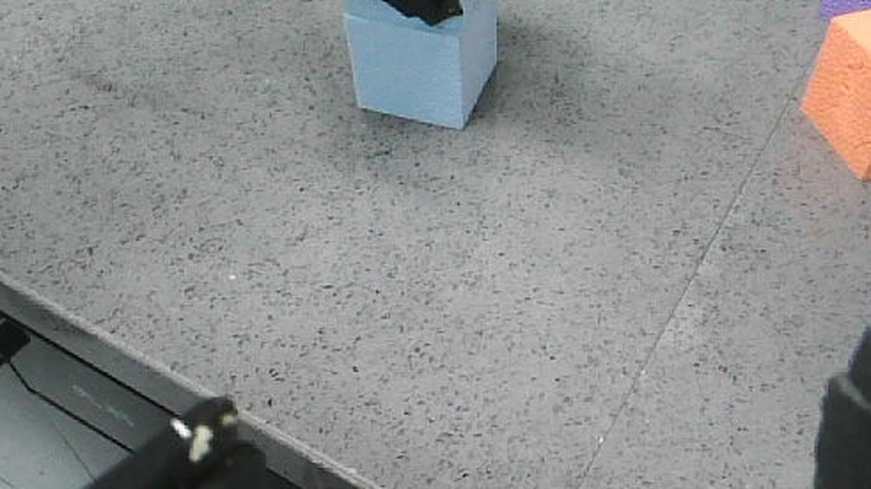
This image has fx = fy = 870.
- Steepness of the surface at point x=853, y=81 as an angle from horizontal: 89 degrees
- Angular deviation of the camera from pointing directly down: 40 degrees
